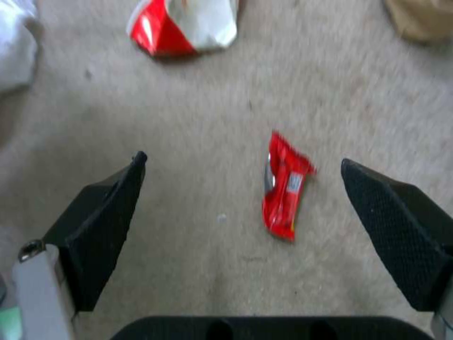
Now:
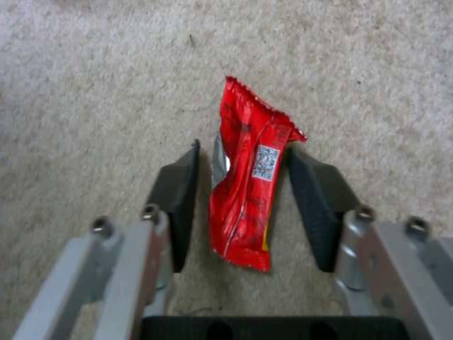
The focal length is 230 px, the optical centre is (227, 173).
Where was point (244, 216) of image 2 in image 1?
[281, 211]
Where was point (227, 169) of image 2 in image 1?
[273, 185]
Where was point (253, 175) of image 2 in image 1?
[287, 189]
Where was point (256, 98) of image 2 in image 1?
[290, 147]
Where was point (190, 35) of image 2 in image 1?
[249, 101]
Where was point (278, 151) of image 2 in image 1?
[301, 177]
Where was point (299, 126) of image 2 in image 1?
[314, 165]
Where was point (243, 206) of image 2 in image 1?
[280, 206]
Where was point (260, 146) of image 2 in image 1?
[291, 174]
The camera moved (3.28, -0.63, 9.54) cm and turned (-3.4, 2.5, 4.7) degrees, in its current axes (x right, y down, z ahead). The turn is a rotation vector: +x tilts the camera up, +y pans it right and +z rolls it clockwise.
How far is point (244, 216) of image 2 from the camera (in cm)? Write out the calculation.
In image 1: (281, 211)
Lens distortion: small, but non-square pixels can throw off triangulation
Depth ~ 11.1 cm
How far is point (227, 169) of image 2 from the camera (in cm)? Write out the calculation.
In image 1: (273, 185)
Lens distortion: small
With the camera's turn undone = (273, 185) rotated by (3.4, -2.5, -4.7) degrees = (263, 168)
Shift in x = 263 - 227 = 36 px
Pixels from centre = 263 - 227 = 36 px
Depth = (focal length * move right - pixels from centre * move ahead) / shift = (230 * 3.28 - 36 * 9.54) / 36 = (754.4 - 343.44) / 36 = 410.96 / 36 = 11.4 cm
